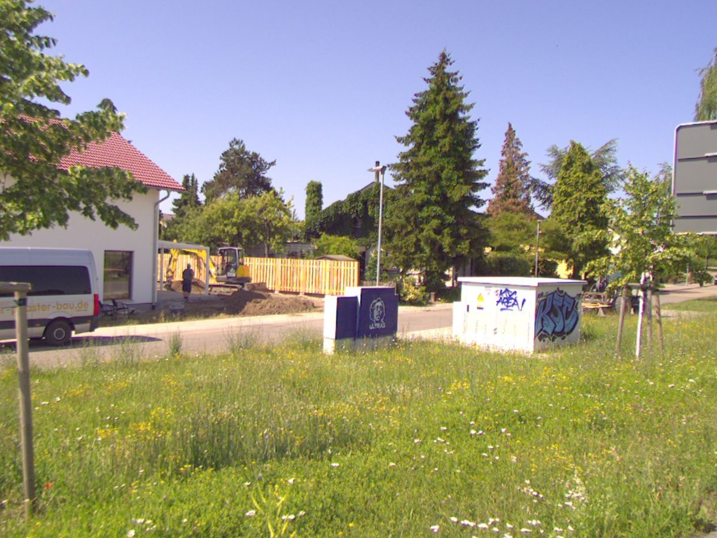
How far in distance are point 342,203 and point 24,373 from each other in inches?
1280

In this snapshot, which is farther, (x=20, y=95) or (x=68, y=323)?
(x=68, y=323)

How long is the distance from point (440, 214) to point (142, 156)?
16158 millimetres

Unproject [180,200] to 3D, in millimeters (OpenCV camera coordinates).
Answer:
(-19833, -7352, 66408)

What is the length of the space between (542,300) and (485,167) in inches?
744

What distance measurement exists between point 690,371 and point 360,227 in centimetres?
3469

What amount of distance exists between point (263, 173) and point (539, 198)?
89.2 ft

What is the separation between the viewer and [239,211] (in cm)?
3780

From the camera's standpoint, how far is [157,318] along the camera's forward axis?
23066mm

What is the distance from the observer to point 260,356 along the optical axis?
1184 cm

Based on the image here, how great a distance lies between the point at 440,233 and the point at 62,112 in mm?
30599

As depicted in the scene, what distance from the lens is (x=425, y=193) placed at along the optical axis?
34.7 metres

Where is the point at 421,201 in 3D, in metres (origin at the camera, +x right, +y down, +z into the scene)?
(3.38, -3.61, 34.60)

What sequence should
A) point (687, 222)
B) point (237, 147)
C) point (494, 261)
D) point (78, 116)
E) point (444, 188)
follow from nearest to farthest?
point (78, 116) < point (687, 222) < point (444, 188) < point (494, 261) < point (237, 147)

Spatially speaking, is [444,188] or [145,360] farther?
[444,188]

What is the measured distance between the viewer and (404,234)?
37045mm

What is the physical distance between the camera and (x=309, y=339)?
53.0 feet

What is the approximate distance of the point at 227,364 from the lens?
41.3 feet

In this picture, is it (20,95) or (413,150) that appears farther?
(413,150)

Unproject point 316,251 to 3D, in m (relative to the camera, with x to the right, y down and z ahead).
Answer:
(-2.65, -1.04, 38.41)

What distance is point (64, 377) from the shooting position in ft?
32.7

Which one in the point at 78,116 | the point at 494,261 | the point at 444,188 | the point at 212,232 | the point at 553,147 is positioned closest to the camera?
the point at 78,116

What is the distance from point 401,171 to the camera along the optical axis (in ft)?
116
